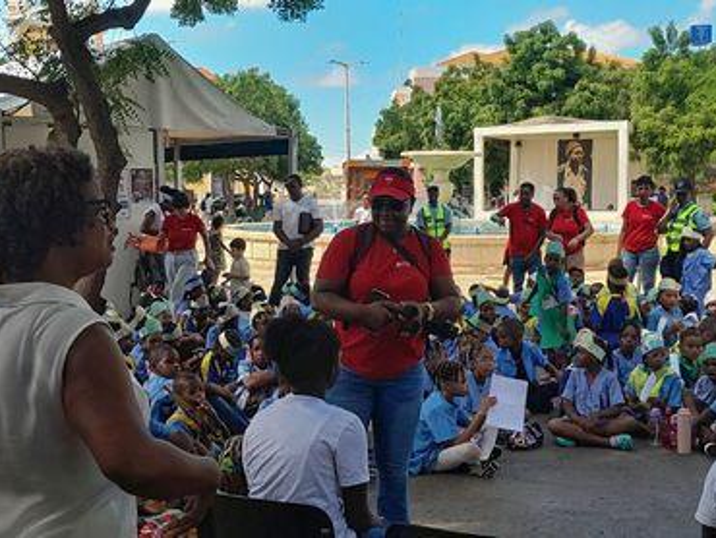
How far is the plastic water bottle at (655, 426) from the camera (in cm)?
694.3
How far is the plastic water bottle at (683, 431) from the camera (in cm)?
659.8
